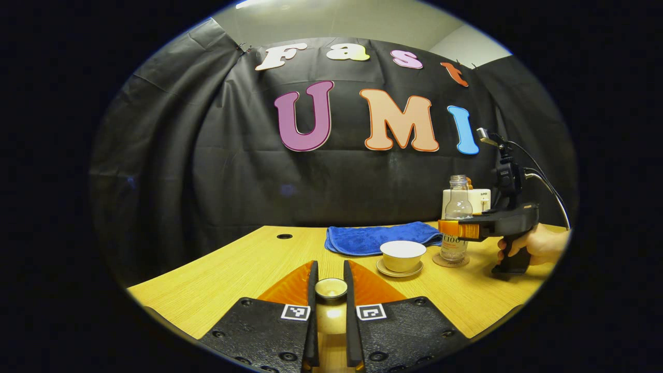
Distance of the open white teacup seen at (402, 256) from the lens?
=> ~0.23 m
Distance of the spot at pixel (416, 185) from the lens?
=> ~0.60 m
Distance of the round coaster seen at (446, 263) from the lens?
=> ~0.24 m
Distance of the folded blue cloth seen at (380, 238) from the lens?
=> ~0.39 m
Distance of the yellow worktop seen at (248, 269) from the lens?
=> ~0.27 m
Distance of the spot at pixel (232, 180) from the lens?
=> ~0.60 m
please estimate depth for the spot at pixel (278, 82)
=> ~0.60 m
